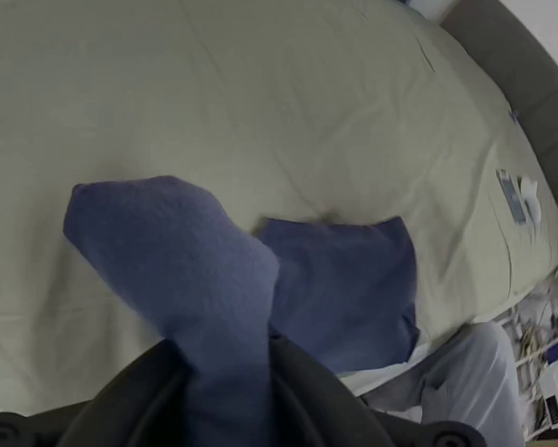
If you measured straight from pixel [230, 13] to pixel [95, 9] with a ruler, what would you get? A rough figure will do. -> Approx. 23cm
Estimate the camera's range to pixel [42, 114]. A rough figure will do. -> Approx. 24cm
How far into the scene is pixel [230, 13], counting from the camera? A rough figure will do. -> Approx. 43cm
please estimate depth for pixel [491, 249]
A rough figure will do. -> Approx. 50cm
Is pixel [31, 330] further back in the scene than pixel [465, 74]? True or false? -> False
